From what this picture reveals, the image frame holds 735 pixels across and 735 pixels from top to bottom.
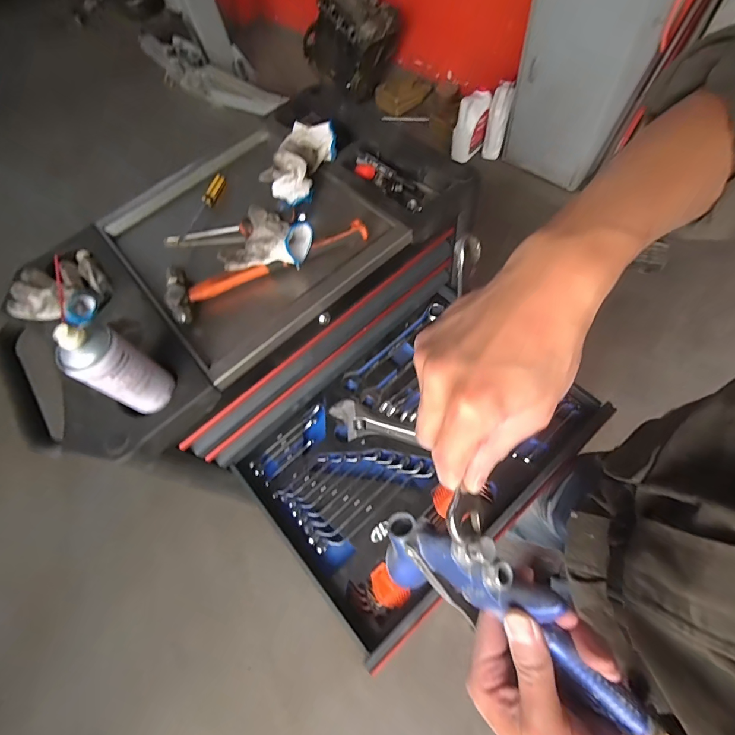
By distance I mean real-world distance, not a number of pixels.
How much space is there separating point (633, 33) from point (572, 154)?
1.468 feet

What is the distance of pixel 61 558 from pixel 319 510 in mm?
1460

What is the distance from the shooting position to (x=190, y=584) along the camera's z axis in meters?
1.37

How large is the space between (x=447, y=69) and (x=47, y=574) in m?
3.10

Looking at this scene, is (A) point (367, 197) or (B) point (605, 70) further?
(B) point (605, 70)

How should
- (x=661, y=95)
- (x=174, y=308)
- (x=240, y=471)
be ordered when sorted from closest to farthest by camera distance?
(x=661, y=95)
(x=174, y=308)
(x=240, y=471)

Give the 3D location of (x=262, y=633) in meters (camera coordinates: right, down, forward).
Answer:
(-0.346, 0.873, 1.267)

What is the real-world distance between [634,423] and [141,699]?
1942mm

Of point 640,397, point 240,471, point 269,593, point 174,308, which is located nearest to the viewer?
point 174,308

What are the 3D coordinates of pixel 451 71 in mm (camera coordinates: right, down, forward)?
(475, -1674, 2180)

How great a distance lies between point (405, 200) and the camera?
2.265 feet

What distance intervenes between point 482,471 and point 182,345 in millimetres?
495

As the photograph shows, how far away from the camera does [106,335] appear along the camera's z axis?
1.440 ft

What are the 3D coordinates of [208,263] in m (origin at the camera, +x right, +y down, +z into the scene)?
(-0.283, -0.184, 0.686)

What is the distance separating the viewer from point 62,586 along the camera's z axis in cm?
147.9

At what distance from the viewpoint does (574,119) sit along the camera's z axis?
166.3 cm

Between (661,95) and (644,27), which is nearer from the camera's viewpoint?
(661,95)

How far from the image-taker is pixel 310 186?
655mm

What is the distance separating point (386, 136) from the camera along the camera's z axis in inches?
82.59

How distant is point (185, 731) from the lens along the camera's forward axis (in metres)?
1.17

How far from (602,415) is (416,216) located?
47.4cm

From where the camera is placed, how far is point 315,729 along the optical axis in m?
1.15

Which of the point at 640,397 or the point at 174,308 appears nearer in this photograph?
the point at 174,308
